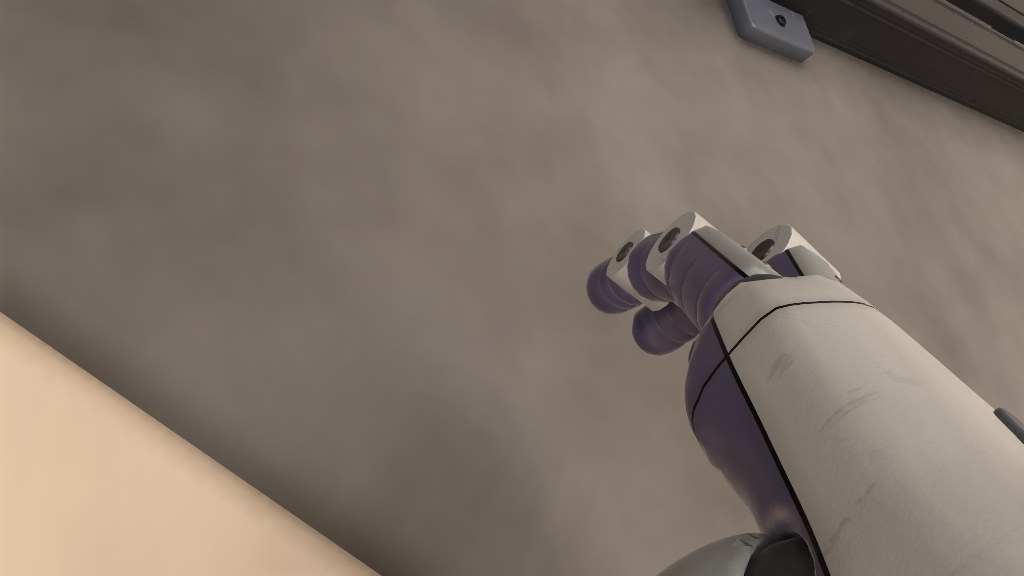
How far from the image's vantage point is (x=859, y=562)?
3.30 inches

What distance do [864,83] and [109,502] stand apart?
1.730ft

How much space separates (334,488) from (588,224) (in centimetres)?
15.6

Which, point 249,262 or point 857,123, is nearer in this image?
point 249,262

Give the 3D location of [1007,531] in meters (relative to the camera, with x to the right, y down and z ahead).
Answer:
(0.044, 0.021, 0.078)

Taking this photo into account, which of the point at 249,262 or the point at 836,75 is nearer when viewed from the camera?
the point at 249,262

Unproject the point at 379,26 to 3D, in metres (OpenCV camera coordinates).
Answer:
(-0.049, -0.096, 0.327)

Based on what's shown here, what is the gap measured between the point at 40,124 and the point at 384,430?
0.406 feet

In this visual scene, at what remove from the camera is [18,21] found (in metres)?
0.243

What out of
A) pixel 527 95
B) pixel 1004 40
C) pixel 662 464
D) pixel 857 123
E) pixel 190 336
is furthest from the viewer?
pixel 1004 40

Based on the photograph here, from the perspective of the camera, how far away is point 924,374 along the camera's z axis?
0.107 m

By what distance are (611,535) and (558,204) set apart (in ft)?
0.415

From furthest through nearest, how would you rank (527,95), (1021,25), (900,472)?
1. (1021,25)
2. (527,95)
3. (900,472)

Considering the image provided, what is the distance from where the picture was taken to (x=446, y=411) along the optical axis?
0.272m

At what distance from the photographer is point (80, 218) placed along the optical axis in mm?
230

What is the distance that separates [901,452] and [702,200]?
321mm

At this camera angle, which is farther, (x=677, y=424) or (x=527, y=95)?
(x=527, y=95)

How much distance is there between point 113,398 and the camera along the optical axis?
0.197 m

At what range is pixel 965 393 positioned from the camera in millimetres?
106

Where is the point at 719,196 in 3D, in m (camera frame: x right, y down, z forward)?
(0.097, -0.043, 0.414)

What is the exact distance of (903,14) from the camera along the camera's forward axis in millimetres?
550

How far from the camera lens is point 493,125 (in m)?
0.341

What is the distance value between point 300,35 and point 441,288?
0.100 metres
